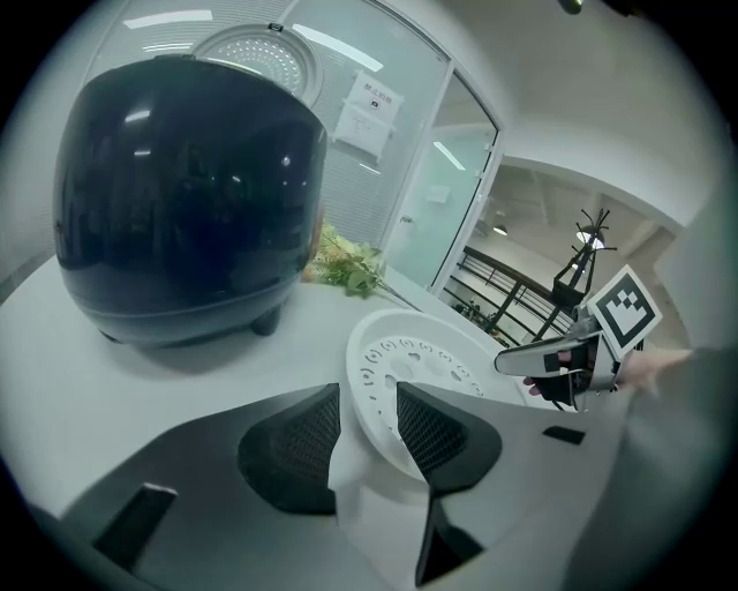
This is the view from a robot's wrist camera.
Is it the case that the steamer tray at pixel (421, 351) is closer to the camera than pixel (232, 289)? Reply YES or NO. NO
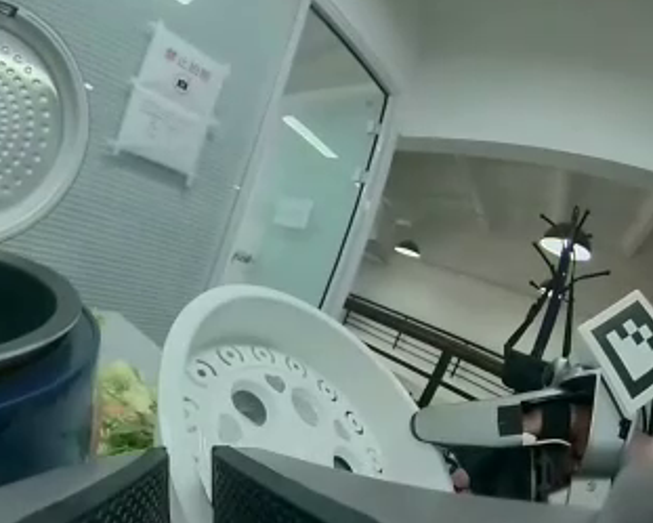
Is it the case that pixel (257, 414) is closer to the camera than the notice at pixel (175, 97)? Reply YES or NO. YES
